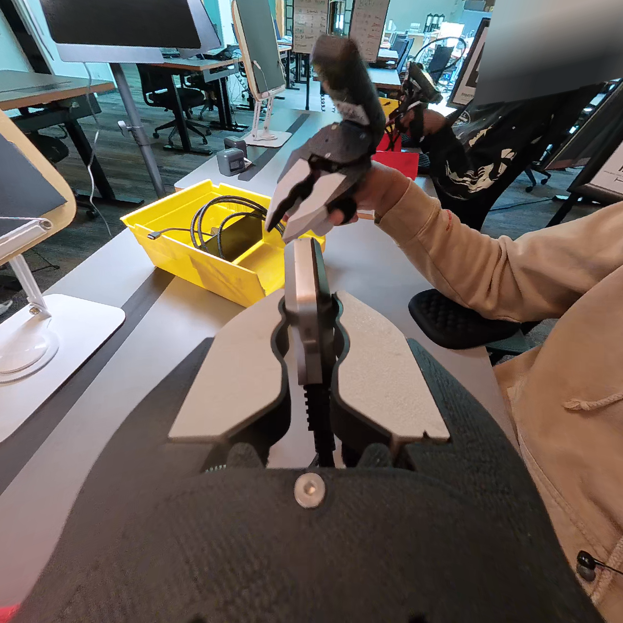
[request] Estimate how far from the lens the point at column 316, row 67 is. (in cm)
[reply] 23.1 centimeters
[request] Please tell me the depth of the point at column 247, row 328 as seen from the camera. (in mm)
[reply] 98 millimeters
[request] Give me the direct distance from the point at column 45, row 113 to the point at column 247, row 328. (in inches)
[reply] 82.8 inches
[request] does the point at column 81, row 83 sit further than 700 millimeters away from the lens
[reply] Yes
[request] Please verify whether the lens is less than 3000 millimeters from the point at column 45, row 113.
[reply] Yes
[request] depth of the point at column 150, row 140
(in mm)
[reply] 3179 millimeters
